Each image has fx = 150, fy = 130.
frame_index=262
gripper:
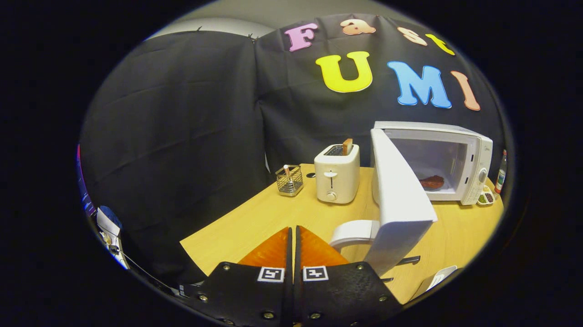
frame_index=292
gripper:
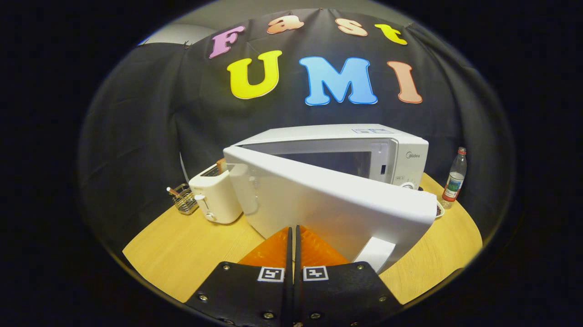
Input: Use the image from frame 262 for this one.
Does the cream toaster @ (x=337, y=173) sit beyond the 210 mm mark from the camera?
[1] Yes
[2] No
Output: [1] Yes
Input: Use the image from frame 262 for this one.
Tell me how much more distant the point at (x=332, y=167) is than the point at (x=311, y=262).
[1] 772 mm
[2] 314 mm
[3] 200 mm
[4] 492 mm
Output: [2] 314 mm
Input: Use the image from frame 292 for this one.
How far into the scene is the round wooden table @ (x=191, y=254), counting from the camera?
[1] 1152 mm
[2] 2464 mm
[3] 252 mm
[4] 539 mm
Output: [3] 252 mm
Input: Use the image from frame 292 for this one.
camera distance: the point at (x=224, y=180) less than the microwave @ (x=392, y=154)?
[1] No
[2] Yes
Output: [1] No
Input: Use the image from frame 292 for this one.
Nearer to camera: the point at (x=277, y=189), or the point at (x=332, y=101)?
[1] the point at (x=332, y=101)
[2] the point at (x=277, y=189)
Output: [2] the point at (x=277, y=189)
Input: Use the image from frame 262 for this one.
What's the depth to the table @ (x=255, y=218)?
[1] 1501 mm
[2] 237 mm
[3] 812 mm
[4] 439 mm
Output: [4] 439 mm
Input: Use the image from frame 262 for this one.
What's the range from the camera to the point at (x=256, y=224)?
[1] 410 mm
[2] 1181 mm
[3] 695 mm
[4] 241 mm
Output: [1] 410 mm
